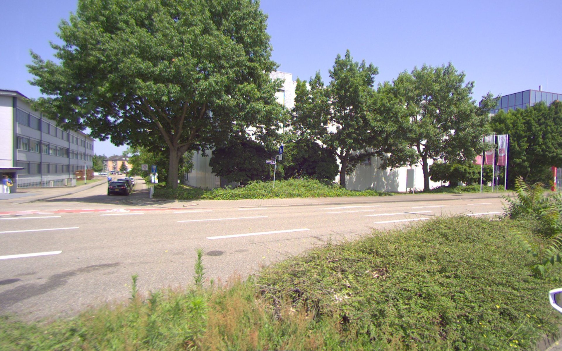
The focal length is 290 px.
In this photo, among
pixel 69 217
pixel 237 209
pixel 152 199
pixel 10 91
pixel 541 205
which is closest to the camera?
pixel 541 205

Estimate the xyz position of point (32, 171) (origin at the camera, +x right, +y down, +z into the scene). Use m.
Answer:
(-39.21, -0.93, 45.16)

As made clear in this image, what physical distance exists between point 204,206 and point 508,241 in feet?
46.5

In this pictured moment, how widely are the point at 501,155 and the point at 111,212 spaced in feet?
150

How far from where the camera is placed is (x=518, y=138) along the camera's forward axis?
39133 millimetres

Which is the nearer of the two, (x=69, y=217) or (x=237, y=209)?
(x=69, y=217)

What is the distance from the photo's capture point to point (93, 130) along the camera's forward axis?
23.9 m

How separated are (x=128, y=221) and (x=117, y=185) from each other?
22.3 metres

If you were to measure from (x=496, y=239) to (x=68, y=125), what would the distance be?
26.5 metres

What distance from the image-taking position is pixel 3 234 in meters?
7.27

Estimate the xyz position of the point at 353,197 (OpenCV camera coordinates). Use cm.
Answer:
(503, 136, 2053)

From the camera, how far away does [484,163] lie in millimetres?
40932

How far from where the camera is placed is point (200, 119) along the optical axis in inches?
865

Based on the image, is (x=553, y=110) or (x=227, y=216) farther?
(x=553, y=110)

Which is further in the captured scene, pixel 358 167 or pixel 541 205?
pixel 358 167

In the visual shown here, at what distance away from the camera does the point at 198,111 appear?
2753 cm

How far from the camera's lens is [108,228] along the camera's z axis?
8330 millimetres

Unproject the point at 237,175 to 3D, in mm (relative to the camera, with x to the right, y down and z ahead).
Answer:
(-3802, -171, 23830)

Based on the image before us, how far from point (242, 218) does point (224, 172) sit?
1549 centimetres

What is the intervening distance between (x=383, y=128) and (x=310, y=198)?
847 centimetres

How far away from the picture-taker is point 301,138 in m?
27.1

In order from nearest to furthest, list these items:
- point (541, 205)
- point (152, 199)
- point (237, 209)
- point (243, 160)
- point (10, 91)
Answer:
point (541, 205)
point (237, 209)
point (152, 199)
point (243, 160)
point (10, 91)

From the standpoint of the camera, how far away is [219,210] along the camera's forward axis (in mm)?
13281
